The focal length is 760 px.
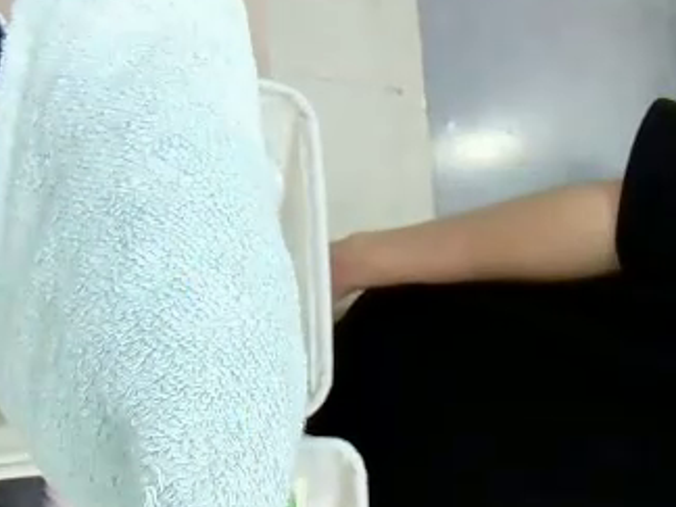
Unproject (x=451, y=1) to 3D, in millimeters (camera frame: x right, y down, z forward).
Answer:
(342, -728, 2104)

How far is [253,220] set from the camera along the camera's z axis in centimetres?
15.5

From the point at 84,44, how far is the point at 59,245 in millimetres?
49

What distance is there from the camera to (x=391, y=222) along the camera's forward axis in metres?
1.874

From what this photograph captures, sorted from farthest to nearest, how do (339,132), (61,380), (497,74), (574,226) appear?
(497,74)
(339,132)
(574,226)
(61,380)

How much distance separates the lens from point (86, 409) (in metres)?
0.145

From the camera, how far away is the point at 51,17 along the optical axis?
0.555ft

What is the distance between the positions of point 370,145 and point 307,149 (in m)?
1.360

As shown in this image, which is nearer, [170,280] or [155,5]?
[170,280]

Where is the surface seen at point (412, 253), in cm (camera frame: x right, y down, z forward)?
(6.2, 0.0, 63.5)

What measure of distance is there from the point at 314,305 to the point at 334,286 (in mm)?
169

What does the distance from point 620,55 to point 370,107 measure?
1.358 m

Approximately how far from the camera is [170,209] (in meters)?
0.149

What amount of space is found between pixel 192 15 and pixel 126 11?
16 mm

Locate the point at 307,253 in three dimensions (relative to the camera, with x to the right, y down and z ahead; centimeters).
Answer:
(-2.0, 0.0, 51.4)

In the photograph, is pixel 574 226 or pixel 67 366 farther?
pixel 574 226

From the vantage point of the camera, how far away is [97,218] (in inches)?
5.92

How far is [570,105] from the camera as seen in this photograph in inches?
95.46

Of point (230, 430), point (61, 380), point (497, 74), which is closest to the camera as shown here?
point (230, 430)

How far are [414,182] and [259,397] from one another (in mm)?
1818

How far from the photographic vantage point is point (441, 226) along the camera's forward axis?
628 millimetres

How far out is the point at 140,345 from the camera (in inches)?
5.44

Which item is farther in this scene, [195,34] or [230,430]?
[195,34]
